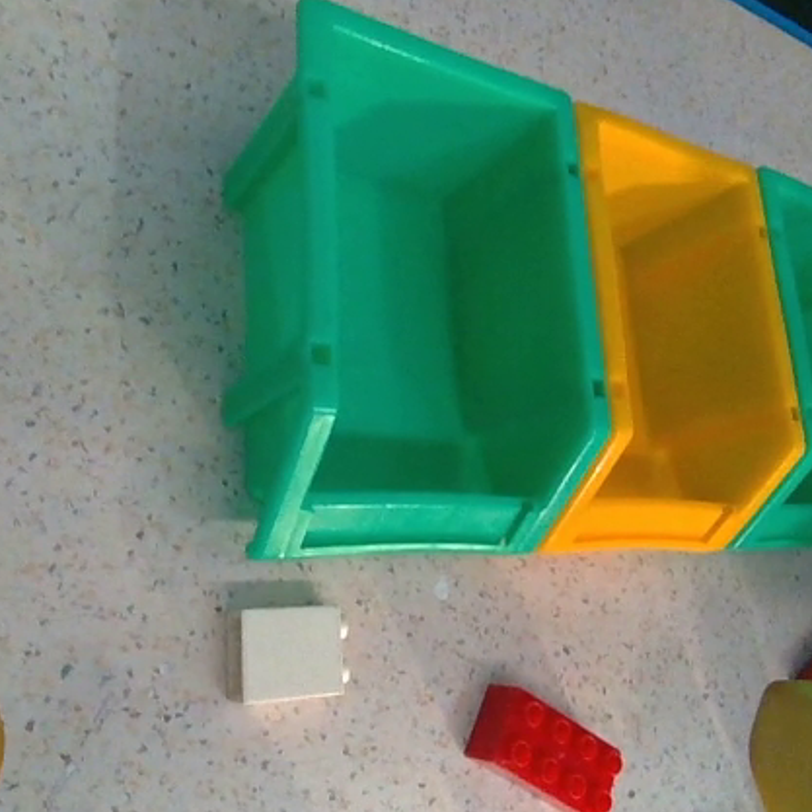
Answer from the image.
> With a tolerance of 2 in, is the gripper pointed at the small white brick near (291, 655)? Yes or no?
no
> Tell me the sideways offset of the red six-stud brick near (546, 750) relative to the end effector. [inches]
2.8 in to the right, roughly.
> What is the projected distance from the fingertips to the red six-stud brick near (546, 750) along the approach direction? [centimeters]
14.8 cm.
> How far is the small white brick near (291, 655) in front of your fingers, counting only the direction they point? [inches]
5.3 in forward.
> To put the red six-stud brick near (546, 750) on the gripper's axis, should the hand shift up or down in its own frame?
It's down in the gripper's frame.
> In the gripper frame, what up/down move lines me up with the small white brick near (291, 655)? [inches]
Move the gripper 4.5 in down.
